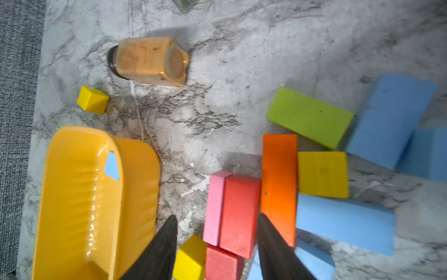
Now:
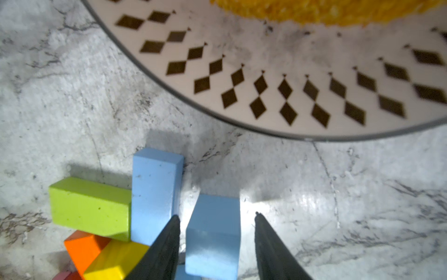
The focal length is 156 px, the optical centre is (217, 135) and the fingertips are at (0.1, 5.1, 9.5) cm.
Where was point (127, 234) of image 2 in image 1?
[337, 141]
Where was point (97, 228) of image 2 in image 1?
[306, 128]
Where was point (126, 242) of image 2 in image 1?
[332, 147]
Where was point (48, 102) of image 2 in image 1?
[293, 34]
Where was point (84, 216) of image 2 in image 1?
[300, 115]
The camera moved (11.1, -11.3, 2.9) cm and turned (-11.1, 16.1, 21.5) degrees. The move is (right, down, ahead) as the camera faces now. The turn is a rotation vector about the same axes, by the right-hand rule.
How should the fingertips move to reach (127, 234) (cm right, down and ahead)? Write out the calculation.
Match in image 1: (337, 141)
Lens distortion: small
Corrected for the turn = (337, 141) rotated by (11.1, -16.1, -21.5) degrees = (271, 80)
Parallax in y = 80 - 234 = -154 px
Pixels from centre = 80 - 135 = -55 px
Depth = (focal length · move down - pixels from centre · move ahead) / parallax = (156 · (-11.3) - (-55) · 2.9) / (-154) = (-1762.8 - (-159.5)) / (-154) = -1603.3 / (-154) = 10.4 cm
Right of the camera ≈ -6.0 cm
Down from the camera ≈ 6.1 cm
From the fingertips = (right, down, depth) - fingertips = (-6.0, 6.1, 10.4) - (0.1, 5.1, 9.5) = (-6.1, 1.0, 0.9) cm
Would closing now pinch that exact spot? no
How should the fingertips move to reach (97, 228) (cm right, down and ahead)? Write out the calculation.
Match in image 1: (306, 128)
Lens distortion: small
Corrected for the turn = (306, 128) rotated by (11.1, -16.1, -21.5) degrees = (245, 77)
Parallax in y = 77 - 228 = -151 px
Pixels from centre = 77 - 135 = -58 px
Depth = (focal length · move down - pixels from centre · move ahead) / parallax = (156 · (-11.3) - (-58) · 2.9) / (-151) = (-1762.8 - (-168.2)) / (-151) = -1594.6 / (-151) = 10.6 cm
Right of the camera ≈ -8.2 cm
Down from the camera ≈ 5.9 cm
From the fingertips = (right, down, depth) - fingertips = (-8.2, 5.9, 10.6) - (0.1, 5.1, 9.5) = (-8.3, 0.8, 1.1) cm
Would closing now pinch that exact spot? no
